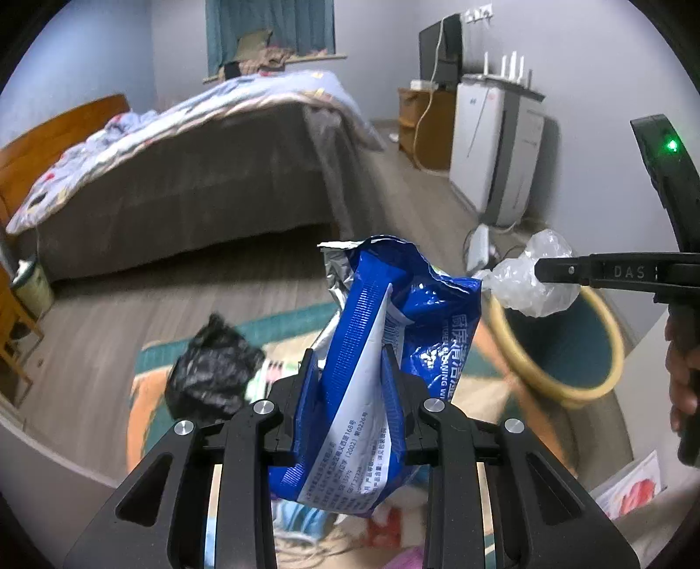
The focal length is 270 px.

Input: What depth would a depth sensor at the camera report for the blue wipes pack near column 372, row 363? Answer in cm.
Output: 11.5cm
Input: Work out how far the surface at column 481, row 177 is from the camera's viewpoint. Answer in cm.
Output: 90.4cm
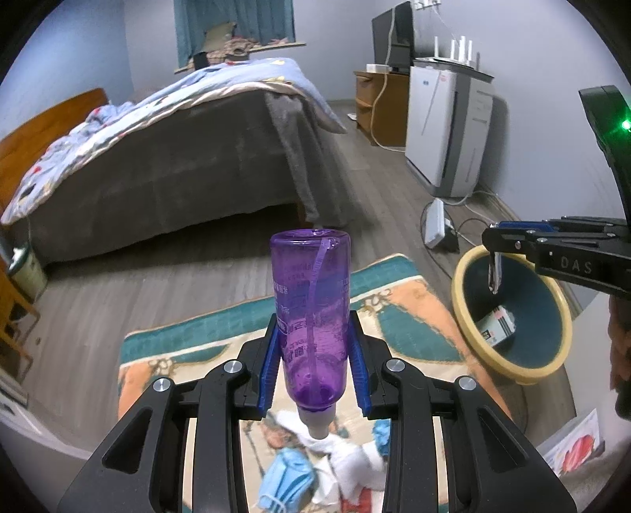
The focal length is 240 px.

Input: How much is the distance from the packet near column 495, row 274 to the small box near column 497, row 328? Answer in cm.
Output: 36.9cm
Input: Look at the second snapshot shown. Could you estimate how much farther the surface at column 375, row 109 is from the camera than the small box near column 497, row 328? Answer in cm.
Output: 83.3cm
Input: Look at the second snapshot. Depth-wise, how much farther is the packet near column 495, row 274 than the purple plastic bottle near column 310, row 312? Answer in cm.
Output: 6.2cm
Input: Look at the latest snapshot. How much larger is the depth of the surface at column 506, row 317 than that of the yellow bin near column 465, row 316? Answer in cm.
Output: 11.7cm
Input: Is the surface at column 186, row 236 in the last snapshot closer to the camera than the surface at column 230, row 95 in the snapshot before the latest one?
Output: no
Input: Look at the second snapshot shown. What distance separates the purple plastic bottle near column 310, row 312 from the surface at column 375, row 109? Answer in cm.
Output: 151.3cm
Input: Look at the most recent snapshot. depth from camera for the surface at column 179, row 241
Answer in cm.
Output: 84.5cm
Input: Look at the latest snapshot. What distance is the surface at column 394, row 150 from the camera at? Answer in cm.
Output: 136.6cm
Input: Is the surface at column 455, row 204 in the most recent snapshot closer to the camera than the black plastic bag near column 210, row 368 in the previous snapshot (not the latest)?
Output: no
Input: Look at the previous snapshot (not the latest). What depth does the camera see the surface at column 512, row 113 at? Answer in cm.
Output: 67.1cm
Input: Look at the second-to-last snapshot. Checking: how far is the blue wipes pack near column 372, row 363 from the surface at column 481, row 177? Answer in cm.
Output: 104.9cm
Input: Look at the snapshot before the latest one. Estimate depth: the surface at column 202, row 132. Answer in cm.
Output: 55.6cm
